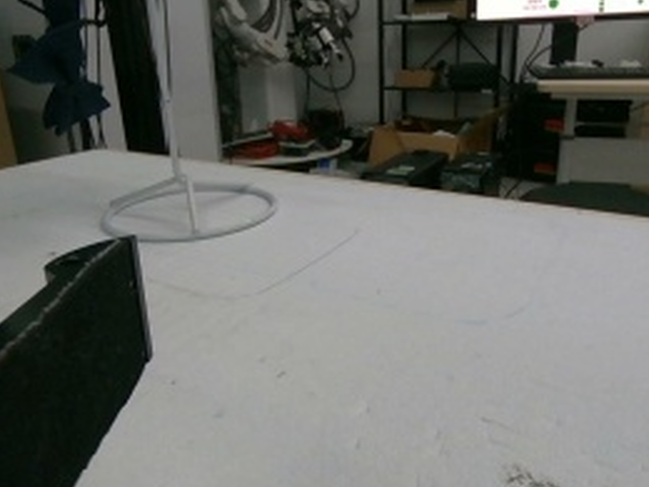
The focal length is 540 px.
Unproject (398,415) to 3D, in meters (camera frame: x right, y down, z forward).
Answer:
(0.028, 0.064, 0.203)

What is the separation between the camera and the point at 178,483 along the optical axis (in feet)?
0.586

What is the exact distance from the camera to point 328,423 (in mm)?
202

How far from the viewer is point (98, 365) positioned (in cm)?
7.9

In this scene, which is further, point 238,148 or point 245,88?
point 245,88

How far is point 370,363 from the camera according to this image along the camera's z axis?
0.771 feet

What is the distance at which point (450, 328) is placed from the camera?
10.22 inches

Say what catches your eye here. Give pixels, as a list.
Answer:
- rack (178,198)

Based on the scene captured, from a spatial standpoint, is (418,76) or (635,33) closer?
(635,33)

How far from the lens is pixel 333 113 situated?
3.148 m

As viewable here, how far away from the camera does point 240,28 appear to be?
266.4 cm

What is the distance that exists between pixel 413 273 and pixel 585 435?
0.146 m

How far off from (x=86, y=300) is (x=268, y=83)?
297.9 cm

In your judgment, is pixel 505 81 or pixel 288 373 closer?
pixel 288 373

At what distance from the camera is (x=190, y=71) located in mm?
2276

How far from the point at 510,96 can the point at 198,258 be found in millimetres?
2896

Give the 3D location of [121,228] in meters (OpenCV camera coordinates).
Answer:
(-0.152, -0.011, 0.413)

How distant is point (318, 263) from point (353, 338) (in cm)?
9.0
